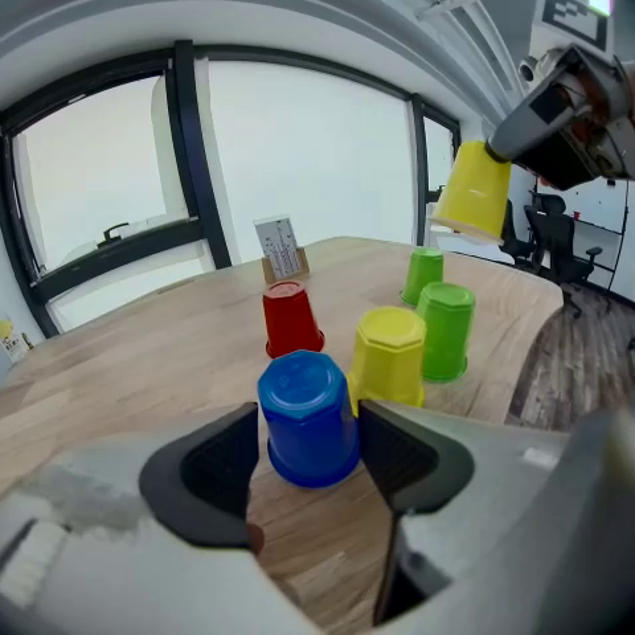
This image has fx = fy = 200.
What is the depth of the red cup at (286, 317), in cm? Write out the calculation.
Physical size ≈ 5.0 cm
Edges: (266, 321), (313, 314)
Size in pixels = sqrt((313 - 266)^2 + (321 - 314)^2) = 48 px
Distance from the camera = focal length * physical size / size in pixels = 200 * 5.0 / 48 = 20.8 cm
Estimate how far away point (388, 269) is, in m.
0.422
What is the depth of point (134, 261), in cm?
68.5
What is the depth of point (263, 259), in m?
0.423
